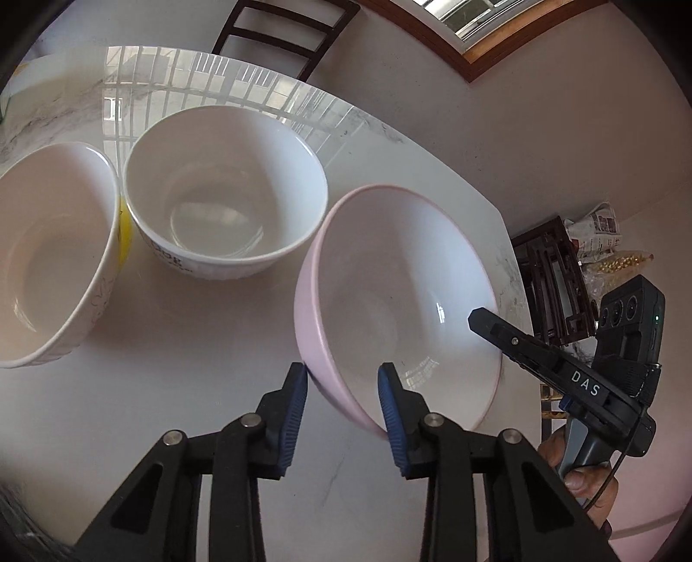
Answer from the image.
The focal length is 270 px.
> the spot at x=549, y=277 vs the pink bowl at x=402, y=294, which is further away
The spot at x=549, y=277
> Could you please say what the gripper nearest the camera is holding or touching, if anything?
It seems to be gripping the pink bowl's rim.
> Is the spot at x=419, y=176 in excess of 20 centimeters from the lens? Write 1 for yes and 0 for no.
1
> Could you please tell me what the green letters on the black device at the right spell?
The letters are white, spelling DAS.
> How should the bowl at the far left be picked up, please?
Please grip its rim gently and lift it slowly, keeping clear of the neighbouring bowl.
